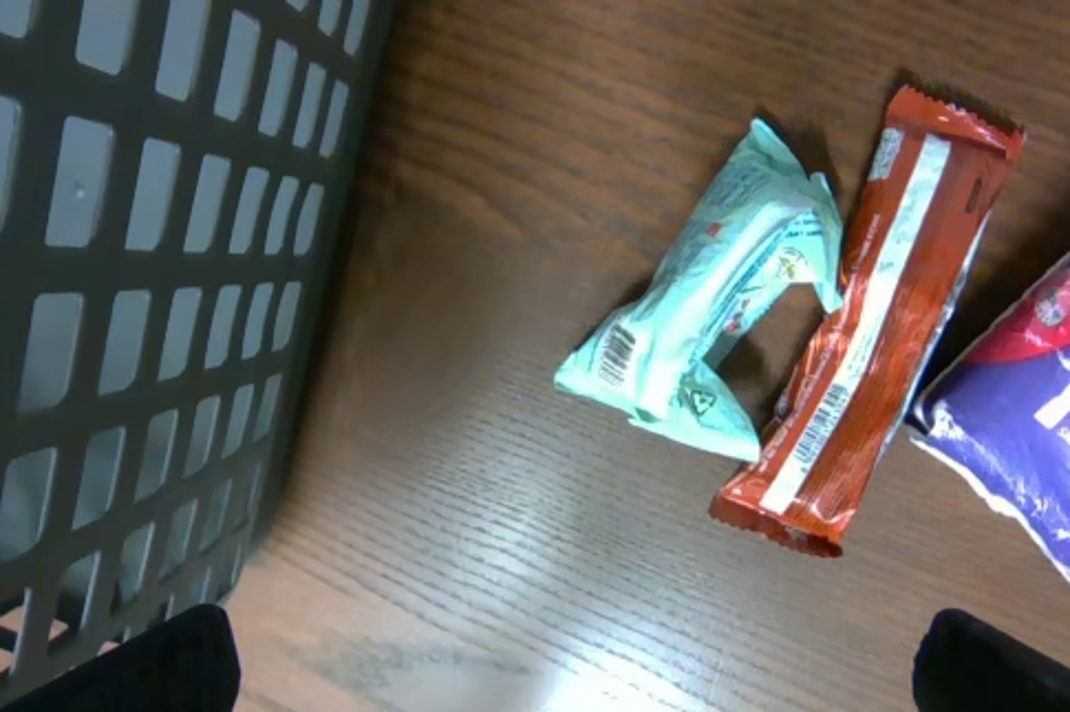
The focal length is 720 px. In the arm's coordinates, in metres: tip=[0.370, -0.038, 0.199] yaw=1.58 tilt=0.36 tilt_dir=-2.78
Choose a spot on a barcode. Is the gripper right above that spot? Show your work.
Barcode: pixel (621, 340)
Where the gripper would land: (633, 420)
Offset right in the image ~ -0.004 m
Offset up in the image ~ 0.035 m
Image right, in the arm's axes = (cos(yaw), sin(yaw)) = (cos(1.58), sin(1.58)) = (-0.009, 1.000)
Image up, in the arm's axes = (-sin(yaw), cos(yaw)) = (-1.000, -0.009)
Move = offset right * image right + offset up * image up = -0.004 * (-0.009, 1.000) + 0.035 * (-1.000, -0.009) = (-0.035, -0.004) m
Target = tip + move = (0.370, -0.038) + (-0.035, -0.004) = (0.335, -0.042) m
Distance to move = sqrt((-0.035)**2 + (-0.004)**2) = 0.035 m
Lined up (within 0.02 m)? 0.035 >= 0.02, so no
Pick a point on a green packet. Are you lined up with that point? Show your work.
Green packet: pixel (757, 241)
Where the gripper would land: (633, 420)
Offset right in the image ~ 0.042 m
Offset up in the image ~ 0.070 m
Image right, in the arm's axes = (cos(yaw), sin(yaw)) = (cos(1.58), sin(1.58)) = (-0.009, 1.000)
Image up, in the arm's axes = (-sin(yaw), cos(yaw)) = (-1.000, -0.009)
Move = offset right * image right + offset up * image up = 0.042 * (-0.009, 1.000) + 0.070 * (-1.000, -0.009) = (-0.070, 0.041) m
Target = tip + move = (0.370, -0.038) + (-0.070, 0.041) = (0.300, 0.003) m
Distance to move = sqrt((-0.070)**2 + 0.041**2) = 0.081 m
Lined up (within 0.02 m)? 0.081 >= 0.02, so no
